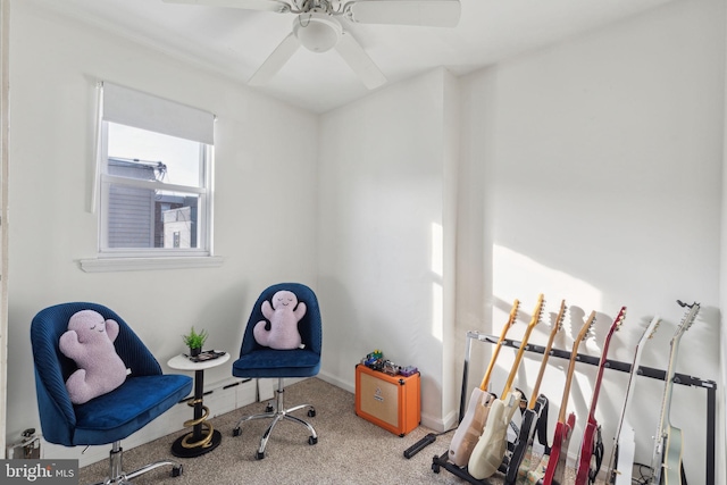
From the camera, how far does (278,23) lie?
1944 millimetres

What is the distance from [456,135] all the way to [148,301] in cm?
237

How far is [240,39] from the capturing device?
6.93 ft

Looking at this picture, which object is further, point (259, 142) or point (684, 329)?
point (259, 142)

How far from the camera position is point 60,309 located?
1753 mm

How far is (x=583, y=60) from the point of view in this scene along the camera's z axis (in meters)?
1.97

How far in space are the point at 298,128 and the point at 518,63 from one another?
6.05 ft

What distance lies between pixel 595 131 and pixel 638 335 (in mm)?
1117

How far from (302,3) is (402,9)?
1.43 ft

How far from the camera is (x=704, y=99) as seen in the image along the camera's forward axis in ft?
5.33

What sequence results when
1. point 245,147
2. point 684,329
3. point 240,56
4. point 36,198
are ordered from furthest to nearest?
point 245,147
point 240,56
point 36,198
point 684,329

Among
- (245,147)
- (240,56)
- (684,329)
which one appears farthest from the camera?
(245,147)

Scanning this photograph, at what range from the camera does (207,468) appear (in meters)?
1.93

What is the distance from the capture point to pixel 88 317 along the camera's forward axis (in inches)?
69.8

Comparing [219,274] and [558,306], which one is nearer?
[558,306]

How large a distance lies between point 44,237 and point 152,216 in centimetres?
58

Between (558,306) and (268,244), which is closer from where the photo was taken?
(558,306)

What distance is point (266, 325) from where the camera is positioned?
2541 millimetres

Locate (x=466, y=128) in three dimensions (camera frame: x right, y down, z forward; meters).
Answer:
(0.73, -0.81, 2.46)

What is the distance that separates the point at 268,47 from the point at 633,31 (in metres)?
2.07

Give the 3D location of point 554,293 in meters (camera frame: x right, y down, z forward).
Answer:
(1.14, 0.30, 2.05)

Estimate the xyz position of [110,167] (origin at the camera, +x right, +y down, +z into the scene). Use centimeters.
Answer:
(-158, -47, 215)

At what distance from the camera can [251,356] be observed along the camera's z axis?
2.33 meters
